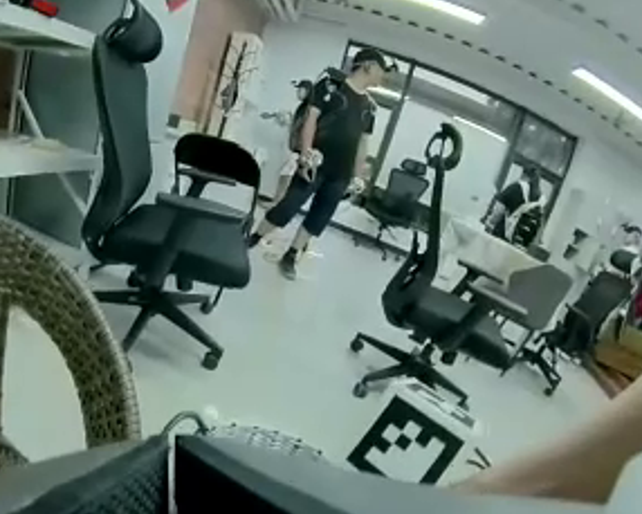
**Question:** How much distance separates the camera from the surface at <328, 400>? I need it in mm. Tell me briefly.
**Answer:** Looking through the camera, the surface at <328, 400> is about 1375 millimetres away.

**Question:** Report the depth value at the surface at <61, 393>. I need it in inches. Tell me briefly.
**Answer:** Looking through the camera, the surface at <61, 393> is about 28.8 inches away.

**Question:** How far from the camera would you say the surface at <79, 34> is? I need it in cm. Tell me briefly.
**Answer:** In camera coordinates, the surface at <79, 34> has a depth of 73.2 centimetres.

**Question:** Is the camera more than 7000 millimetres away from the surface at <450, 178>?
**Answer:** no

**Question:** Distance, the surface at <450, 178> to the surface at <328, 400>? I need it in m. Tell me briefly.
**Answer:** The Euclidean distance from the surface at <450, 178> to the surface at <328, 400> measures 4.421 metres.

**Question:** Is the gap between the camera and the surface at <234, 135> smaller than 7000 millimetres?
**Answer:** yes

